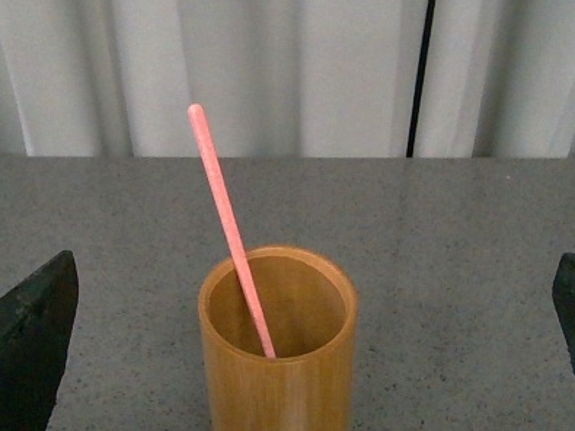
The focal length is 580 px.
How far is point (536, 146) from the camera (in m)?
0.658
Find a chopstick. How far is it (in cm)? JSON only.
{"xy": [230, 235], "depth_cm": 31.6}
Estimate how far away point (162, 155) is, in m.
0.683
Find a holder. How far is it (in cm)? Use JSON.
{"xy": [278, 409], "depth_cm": 27.9}
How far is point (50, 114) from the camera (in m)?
0.652
